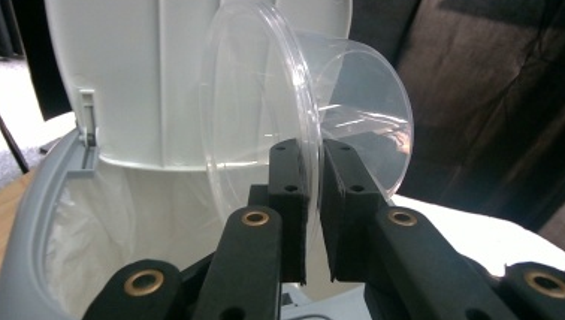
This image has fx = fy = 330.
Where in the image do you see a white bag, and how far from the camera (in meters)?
<135, 225>, 0.248 m

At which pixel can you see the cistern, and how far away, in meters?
Not found

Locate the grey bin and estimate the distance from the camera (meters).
<30, 225>, 0.131 m

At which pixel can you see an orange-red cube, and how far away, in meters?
Orange-red cube not found

